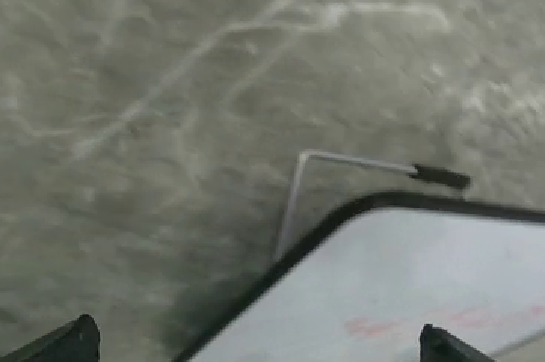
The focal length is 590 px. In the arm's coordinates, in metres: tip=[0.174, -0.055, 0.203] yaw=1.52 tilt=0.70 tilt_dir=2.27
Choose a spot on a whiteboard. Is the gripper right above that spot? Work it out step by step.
Whiteboard: pixel (394, 263)
Where the gripper would land: (70, 164)
Gap right in the image ≈ 0.106 m
Gap up in the image ≈ -0.028 m
Image right, in the arm's axes = (cos(yaw), sin(yaw)) = (cos(1.52), sin(1.52)) = (0.051, 0.999)
Image up, in the arm's axes = (-sin(yaw), cos(yaw)) = (-0.999, 0.051)
Move = gap right × image right + gap up × image up = 0.106 × (0.051, 0.999) + (-0.028) × (-0.999, 0.051) = (0.033, 0.104) m
New position = tip + move = (0.174, -0.055) + (0.033, 0.104) = (0.207, 0.049) m
Distance to move = √(0.033² + 0.104²) = 0.109 m
Lined up (within 0.02 m)? 0.109 ≥ 0.02, so no
